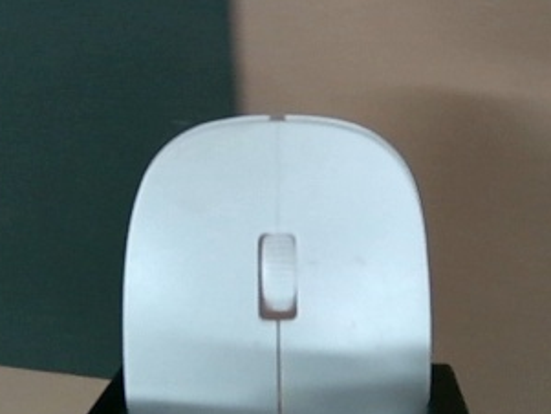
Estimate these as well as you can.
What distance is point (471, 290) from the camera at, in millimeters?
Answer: The z-distance from the camera to point (471, 290) is 219 millimeters.
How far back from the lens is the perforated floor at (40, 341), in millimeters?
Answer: No perforated floor in view, so I can't say.
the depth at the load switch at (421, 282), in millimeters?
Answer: I can't see the load switch here.
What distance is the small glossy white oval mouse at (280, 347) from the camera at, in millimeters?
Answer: The camera is separated from the small glossy white oval mouse at (280, 347) by 133 millimeters.
